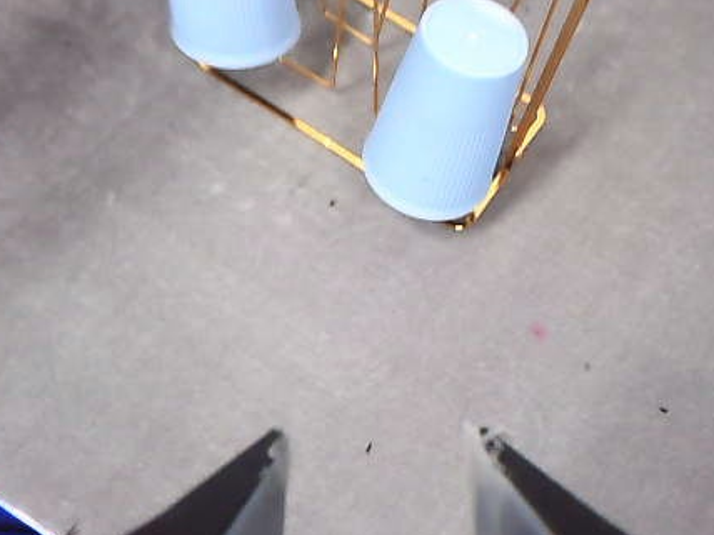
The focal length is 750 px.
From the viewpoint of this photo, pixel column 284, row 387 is 17 inches away.
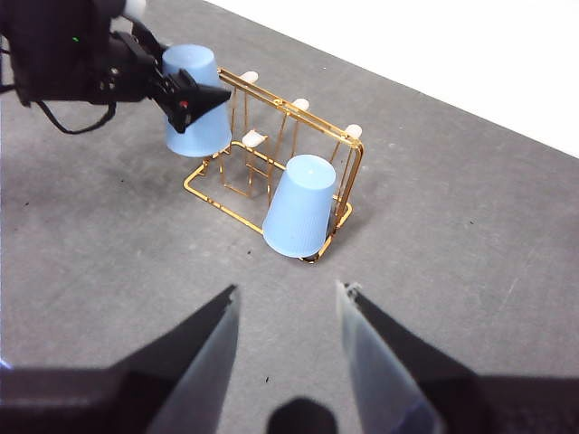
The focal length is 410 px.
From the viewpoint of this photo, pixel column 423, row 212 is 25 inches away.
